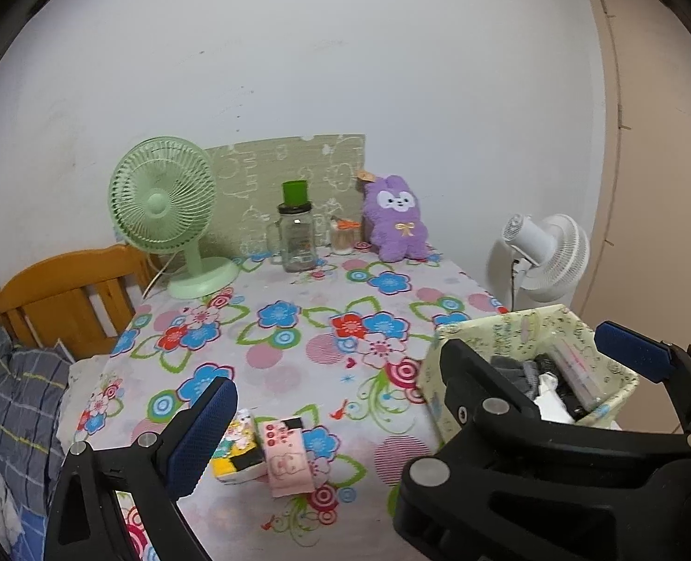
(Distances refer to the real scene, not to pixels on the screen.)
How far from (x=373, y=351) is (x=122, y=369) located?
1.306 feet

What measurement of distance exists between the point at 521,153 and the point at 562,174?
0.834 ft

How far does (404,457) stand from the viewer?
23.6 cm

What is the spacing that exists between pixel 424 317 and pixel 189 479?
1.366ft

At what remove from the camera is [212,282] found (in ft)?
1.796

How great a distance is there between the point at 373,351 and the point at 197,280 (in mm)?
398

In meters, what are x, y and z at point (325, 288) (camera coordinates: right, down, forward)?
(-0.038, 0.015, 0.538)

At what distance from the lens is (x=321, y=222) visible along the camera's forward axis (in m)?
0.716

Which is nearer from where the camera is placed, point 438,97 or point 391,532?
point 391,532

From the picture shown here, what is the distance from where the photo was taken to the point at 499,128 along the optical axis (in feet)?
2.241

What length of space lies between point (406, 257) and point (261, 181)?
38.6cm

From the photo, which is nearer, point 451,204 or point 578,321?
point 578,321

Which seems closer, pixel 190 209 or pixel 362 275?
pixel 190 209

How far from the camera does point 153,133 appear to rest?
1.650 ft

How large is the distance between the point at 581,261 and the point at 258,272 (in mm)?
832

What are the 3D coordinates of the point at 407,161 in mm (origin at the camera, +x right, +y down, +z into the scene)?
(157, -312, 688)

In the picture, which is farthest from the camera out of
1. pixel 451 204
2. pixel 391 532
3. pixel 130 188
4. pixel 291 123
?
pixel 451 204

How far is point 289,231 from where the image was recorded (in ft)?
1.844

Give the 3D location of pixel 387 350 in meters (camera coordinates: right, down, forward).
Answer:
(0.057, 0.094, 0.379)

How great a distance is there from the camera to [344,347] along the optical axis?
0.388 m

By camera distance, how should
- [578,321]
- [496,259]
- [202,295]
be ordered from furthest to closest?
[496,259] → [202,295] → [578,321]

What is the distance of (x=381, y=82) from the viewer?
0.578 metres

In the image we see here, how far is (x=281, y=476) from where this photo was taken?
0.698ft
